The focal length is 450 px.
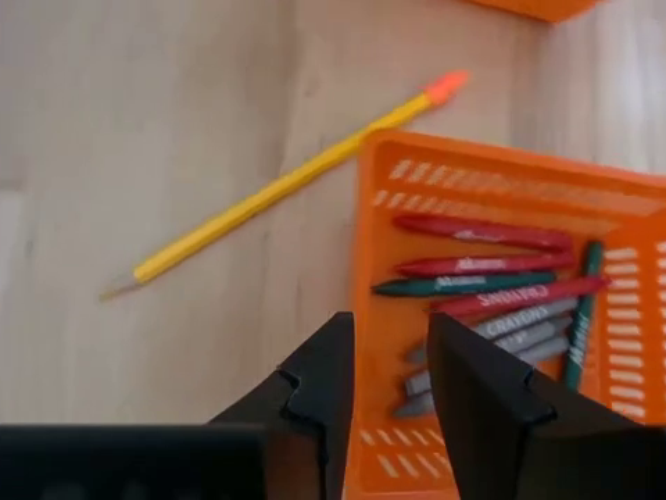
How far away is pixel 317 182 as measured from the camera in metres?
0.197

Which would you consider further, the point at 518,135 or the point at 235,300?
the point at 518,135

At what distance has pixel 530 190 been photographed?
17.3 cm

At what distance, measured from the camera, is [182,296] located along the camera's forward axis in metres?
0.178

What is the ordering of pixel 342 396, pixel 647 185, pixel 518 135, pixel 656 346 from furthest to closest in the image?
pixel 518 135, pixel 656 346, pixel 647 185, pixel 342 396

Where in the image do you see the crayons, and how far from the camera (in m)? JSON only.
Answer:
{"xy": [496, 297], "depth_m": 0.195}

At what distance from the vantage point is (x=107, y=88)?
185 mm

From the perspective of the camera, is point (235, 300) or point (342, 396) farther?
point (235, 300)

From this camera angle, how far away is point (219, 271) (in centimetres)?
18.2

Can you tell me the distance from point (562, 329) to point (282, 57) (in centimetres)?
17.8

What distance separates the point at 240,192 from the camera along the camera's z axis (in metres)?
0.189

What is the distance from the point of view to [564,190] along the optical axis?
0.565 feet

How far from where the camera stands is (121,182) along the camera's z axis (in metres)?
0.180

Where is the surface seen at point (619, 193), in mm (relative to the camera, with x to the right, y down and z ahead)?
(112, -22, 172)

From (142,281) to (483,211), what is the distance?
14.1 cm

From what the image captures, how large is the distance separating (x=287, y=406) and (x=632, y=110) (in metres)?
0.267

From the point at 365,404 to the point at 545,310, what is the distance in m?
0.092

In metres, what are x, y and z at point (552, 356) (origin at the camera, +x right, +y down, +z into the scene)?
(0.101, 0.049, 0.202)
